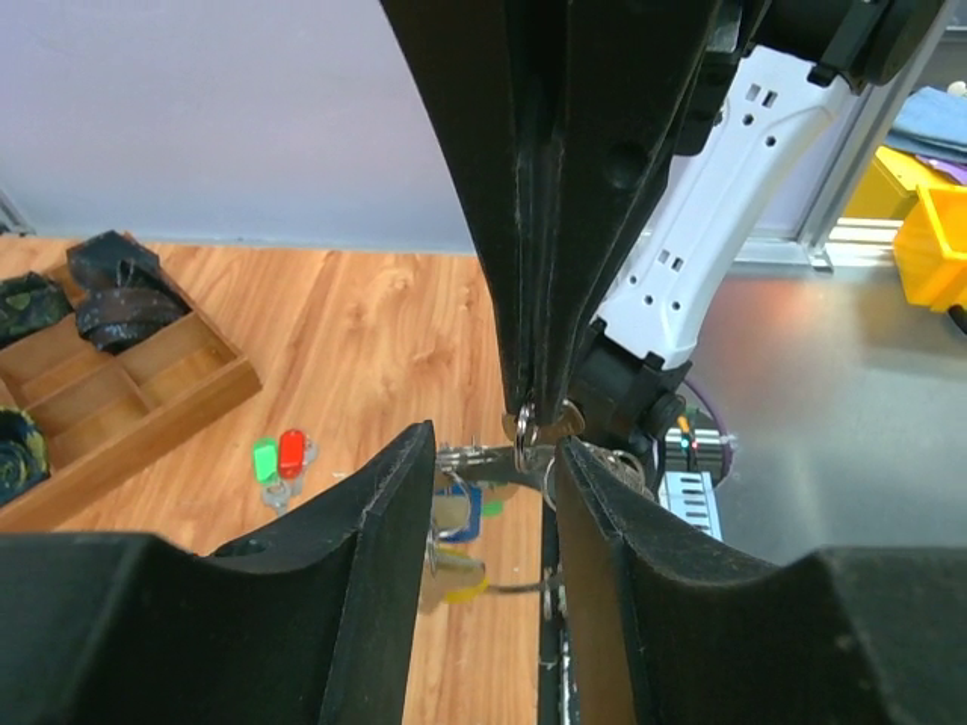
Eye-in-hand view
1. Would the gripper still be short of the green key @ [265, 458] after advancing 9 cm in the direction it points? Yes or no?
yes
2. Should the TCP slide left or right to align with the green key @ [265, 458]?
left
